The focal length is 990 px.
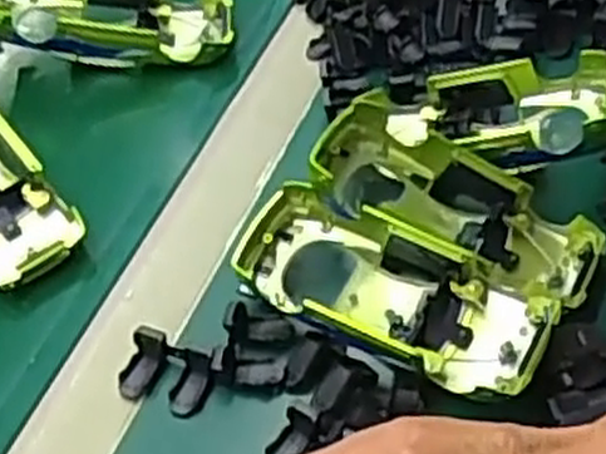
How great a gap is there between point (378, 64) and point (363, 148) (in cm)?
9.3

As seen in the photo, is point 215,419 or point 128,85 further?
point 128,85

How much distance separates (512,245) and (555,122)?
0.228ft

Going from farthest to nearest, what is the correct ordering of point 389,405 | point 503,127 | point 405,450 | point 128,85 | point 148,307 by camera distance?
point 128,85 > point 503,127 > point 148,307 > point 389,405 > point 405,450

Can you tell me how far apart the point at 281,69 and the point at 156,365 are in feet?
0.639

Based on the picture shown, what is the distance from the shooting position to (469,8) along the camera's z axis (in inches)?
21.68

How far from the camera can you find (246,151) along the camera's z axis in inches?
19.83

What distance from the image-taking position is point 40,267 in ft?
1.517

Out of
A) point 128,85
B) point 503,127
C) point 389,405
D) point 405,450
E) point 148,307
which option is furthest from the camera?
point 128,85

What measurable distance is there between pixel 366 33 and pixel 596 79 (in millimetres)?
131

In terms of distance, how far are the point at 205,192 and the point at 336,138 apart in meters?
0.075

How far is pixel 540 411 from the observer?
1.235ft

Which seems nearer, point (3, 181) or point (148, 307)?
point (148, 307)

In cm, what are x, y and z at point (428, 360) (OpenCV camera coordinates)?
(5.0, 5.3, 39.2)

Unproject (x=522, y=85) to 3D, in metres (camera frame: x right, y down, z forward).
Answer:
(0.108, -0.069, 0.481)

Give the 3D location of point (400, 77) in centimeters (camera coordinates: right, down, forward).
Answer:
(5.1, -7.8, 51.3)

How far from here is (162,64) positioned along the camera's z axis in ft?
1.839

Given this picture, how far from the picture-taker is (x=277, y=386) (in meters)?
0.409

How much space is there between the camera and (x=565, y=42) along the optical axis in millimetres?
539

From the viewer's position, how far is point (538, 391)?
381mm

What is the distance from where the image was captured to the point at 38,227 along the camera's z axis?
0.489m

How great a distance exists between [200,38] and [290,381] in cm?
25.1

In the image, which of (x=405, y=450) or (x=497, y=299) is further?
(x=497, y=299)
